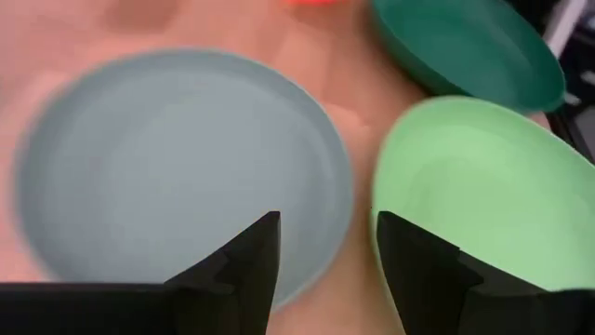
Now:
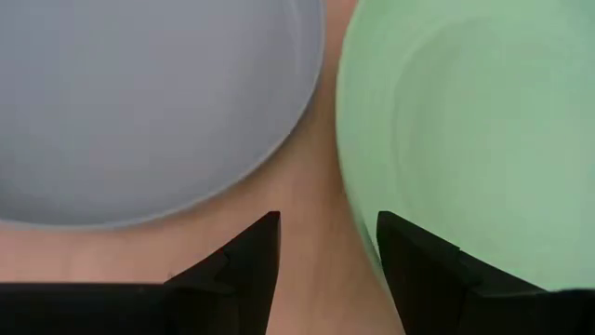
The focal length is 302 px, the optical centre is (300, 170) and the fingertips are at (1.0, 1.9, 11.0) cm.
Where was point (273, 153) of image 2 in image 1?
[322, 275]
